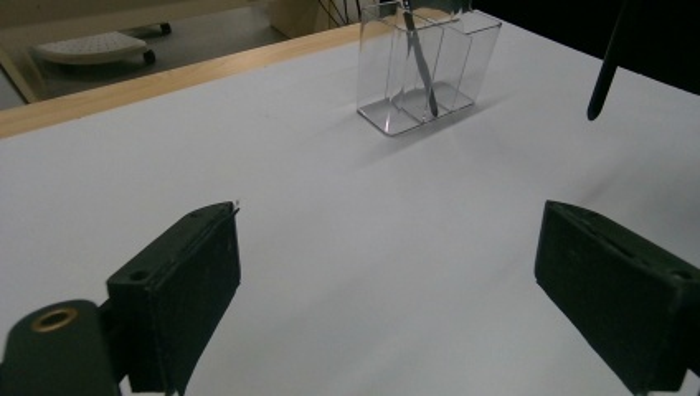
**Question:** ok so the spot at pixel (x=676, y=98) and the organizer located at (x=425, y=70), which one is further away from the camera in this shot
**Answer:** the spot at pixel (x=676, y=98)

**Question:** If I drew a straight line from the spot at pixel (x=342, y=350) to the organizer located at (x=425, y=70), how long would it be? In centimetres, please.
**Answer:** 23.5 cm

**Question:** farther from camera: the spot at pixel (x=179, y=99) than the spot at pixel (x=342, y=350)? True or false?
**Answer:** true

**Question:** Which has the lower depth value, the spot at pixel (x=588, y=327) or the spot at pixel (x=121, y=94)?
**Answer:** the spot at pixel (x=588, y=327)

